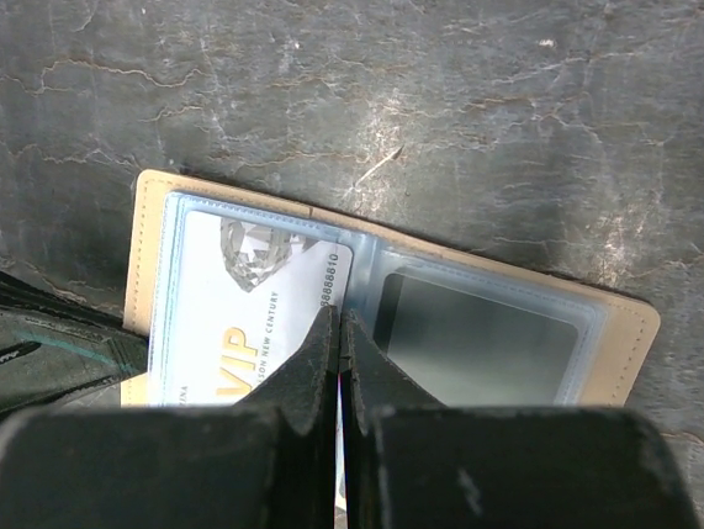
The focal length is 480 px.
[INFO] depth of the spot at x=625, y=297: 12.9 centimetres
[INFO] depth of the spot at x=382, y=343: 15.3 centimetres
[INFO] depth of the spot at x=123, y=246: 18.5 centimetres
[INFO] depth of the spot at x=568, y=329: 13.5 centimetres
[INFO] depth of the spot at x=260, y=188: 16.0 centimetres
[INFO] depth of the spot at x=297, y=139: 15.1 centimetres
